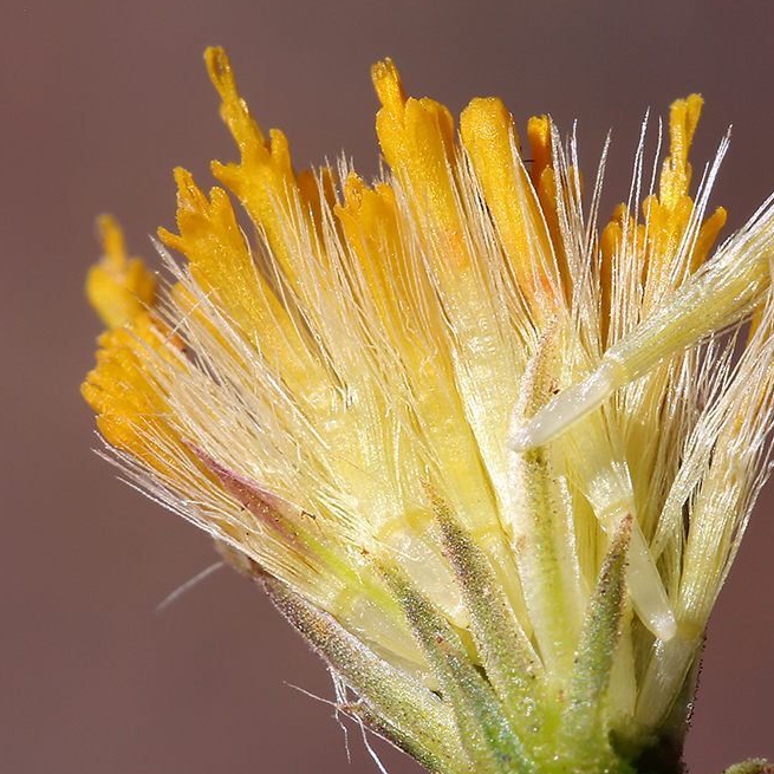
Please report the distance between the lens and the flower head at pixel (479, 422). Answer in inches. ~1.1 in
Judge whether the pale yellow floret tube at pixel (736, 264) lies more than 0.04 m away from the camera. no
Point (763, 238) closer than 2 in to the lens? yes
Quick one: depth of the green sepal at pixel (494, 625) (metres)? ~0.027 m
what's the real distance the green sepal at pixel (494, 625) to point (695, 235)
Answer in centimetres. ~0.8 cm
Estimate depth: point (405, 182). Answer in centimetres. ~2.9 cm
